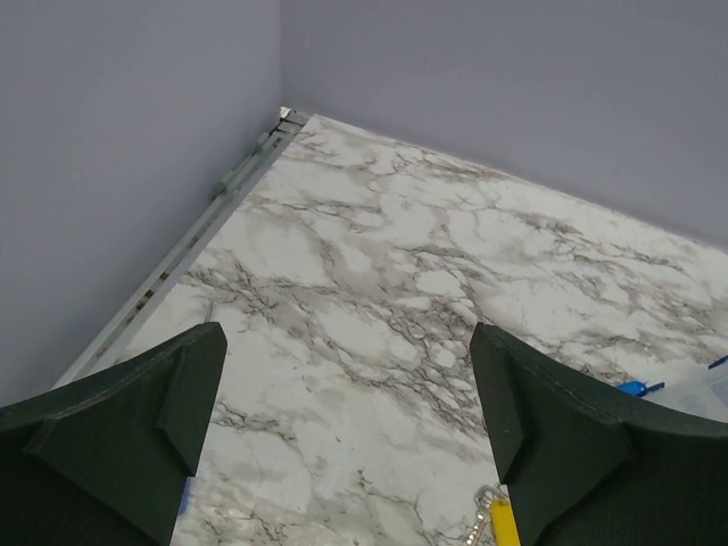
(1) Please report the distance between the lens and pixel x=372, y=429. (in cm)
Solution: 40cm
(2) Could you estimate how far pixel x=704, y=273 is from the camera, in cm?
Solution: 60cm
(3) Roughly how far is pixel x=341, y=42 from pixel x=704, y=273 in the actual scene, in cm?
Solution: 59cm
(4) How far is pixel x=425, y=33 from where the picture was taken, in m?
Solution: 0.58m
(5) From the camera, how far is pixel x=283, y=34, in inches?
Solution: 25in
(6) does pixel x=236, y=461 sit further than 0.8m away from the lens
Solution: no
